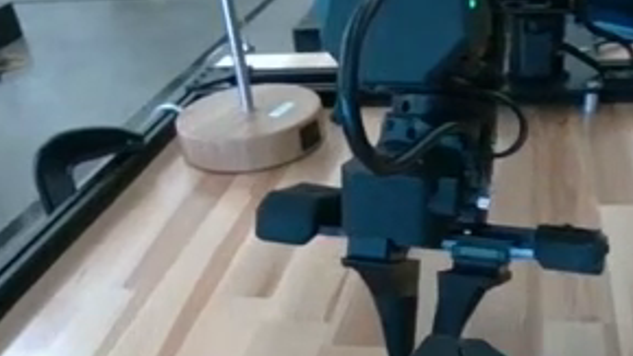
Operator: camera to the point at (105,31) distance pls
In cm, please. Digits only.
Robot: 463
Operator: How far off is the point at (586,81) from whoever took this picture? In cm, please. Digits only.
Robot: 69
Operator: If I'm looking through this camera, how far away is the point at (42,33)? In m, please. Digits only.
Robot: 4.81
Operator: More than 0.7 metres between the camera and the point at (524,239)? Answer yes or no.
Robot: no
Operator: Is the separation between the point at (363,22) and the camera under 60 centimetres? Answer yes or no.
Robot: yes
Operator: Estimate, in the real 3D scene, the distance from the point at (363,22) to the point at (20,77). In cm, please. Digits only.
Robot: 409
